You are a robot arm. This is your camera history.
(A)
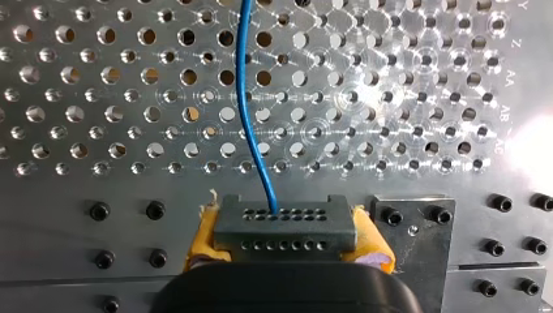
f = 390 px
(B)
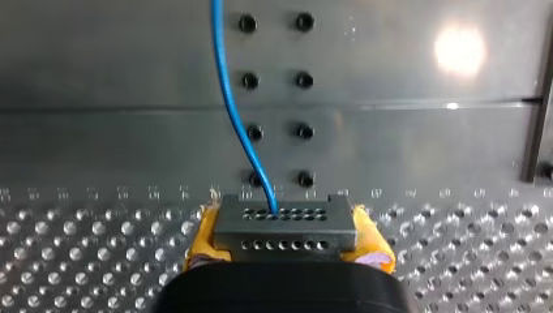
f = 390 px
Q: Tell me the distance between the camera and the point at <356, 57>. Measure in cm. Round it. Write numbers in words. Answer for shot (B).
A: Twenty-one centimetres
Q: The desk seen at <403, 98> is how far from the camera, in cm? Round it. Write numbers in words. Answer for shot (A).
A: Twenty-two centimetres
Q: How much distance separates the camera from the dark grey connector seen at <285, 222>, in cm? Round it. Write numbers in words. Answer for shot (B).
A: Twelve centimetres
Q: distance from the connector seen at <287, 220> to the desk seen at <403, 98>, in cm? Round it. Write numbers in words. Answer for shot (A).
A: Fourteen centimetres
